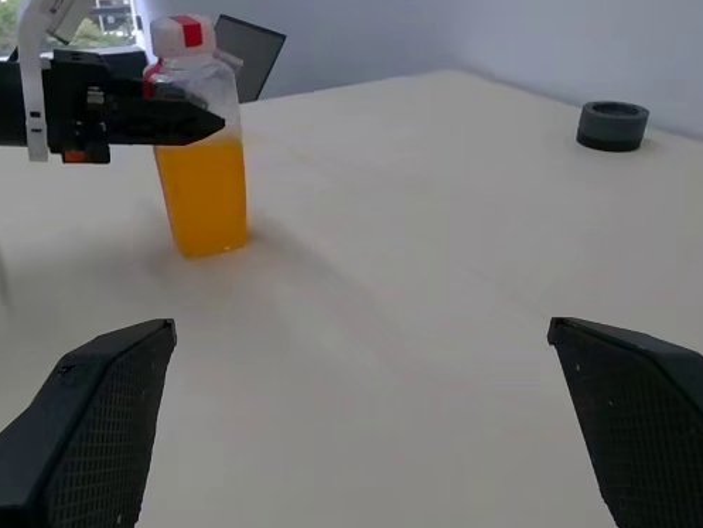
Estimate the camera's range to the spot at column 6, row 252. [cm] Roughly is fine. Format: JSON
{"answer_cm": 41}
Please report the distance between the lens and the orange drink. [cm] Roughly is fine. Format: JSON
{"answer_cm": 38}
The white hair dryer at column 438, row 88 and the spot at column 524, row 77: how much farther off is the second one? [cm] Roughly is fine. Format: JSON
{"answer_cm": null}
